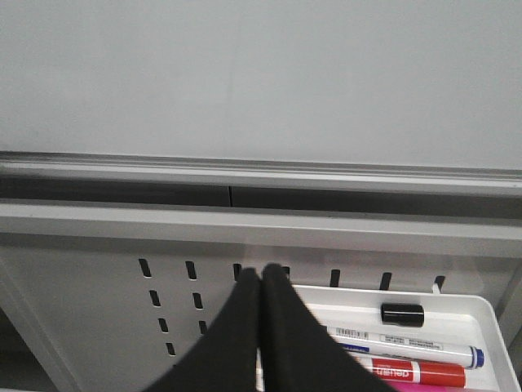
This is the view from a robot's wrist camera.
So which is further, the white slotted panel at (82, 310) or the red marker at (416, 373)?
white slotted panel
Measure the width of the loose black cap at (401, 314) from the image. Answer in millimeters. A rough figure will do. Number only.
18
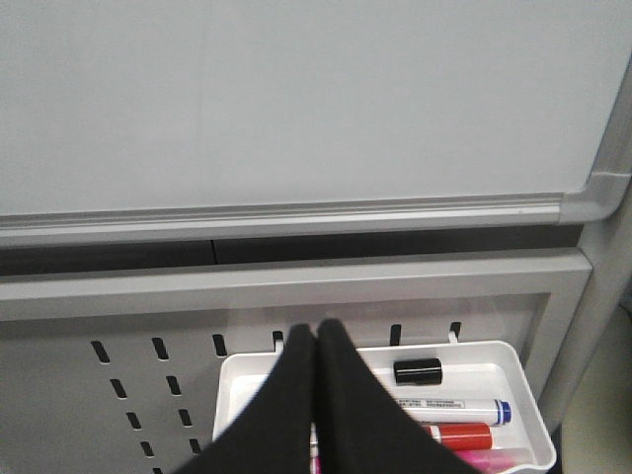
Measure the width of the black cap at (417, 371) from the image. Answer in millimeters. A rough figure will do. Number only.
18
